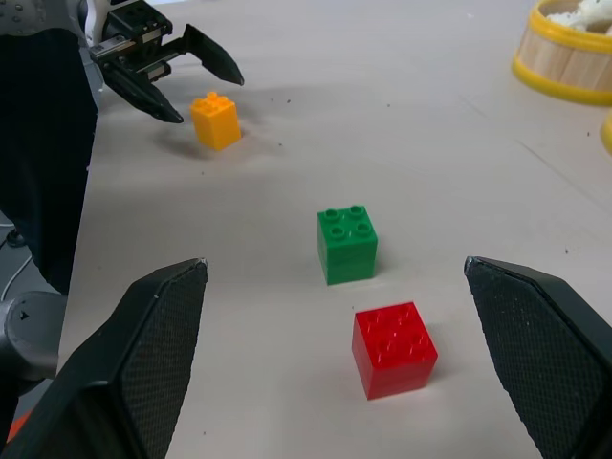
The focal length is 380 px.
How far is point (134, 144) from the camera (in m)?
0.34
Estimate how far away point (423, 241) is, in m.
0.25
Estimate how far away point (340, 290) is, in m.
0.23
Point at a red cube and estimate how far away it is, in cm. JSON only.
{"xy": [394, 351], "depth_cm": 16.5}
